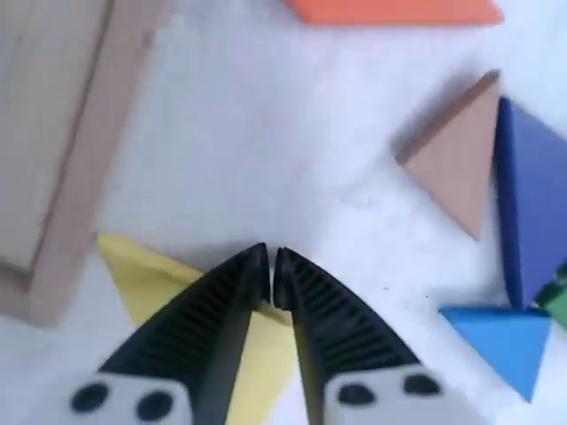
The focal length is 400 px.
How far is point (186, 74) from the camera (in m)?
0.103
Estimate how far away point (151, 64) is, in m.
0.100
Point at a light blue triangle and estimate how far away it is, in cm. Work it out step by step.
Location: (500, 332)
Edges: (484, 357), (533, 310)
Size in pixels = √((533 - 484)² + (357 - 310)²) = 68 px
Real size ≈ 2.2 cm
Depth = focal length × real size / size in pixels = 400 × 2.2 / 68 = 12.9 cm
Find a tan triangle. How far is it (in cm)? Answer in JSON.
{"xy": [456, 155], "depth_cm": 10.7}
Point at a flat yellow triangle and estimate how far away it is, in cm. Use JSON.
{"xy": [146, 277], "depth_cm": 11.8}
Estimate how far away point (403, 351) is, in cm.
8.7
